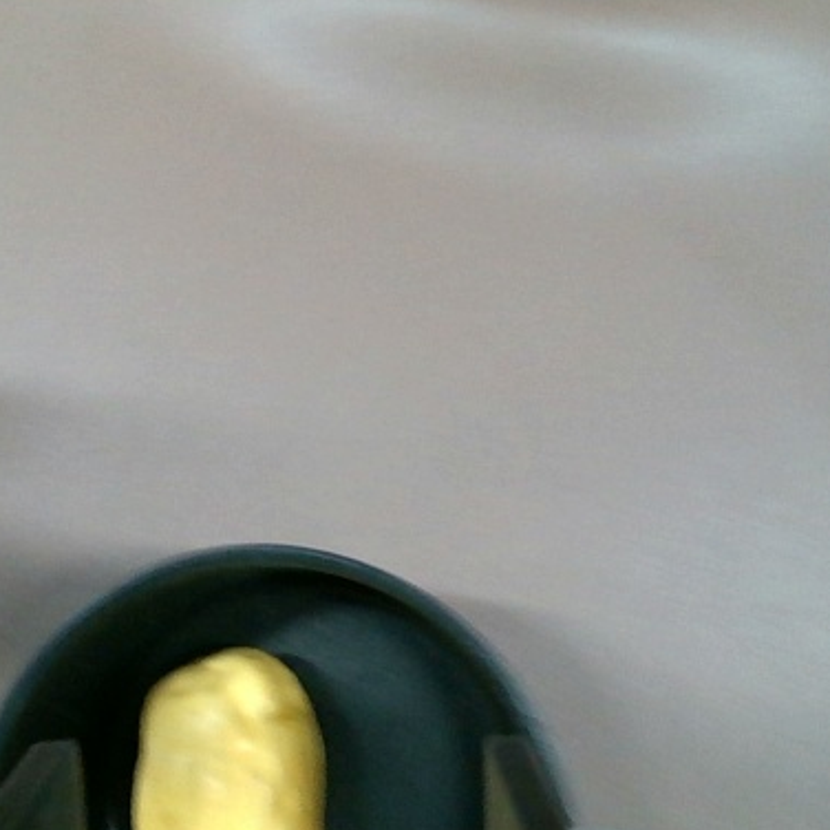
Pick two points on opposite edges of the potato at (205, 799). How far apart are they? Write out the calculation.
Actual size ≈ 6.0 cm
Edge pixels: (132, 801), (322, 797)
Apparent size = √((322 - 132)² + (801 - 797)²) = 190 px
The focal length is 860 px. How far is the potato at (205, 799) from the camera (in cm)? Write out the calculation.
Distance from the camera = focal length × actual size / apparent size = 860 × 6.0 / 190 = 27.2 cm
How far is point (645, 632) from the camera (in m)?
0.307
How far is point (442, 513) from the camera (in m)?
0.324
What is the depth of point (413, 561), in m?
0.322
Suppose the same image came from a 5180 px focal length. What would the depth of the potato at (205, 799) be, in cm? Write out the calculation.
Distance from the camera = focal length × actual size / apparent size = 5180 × 6.0 / 190 = 163.6 cm
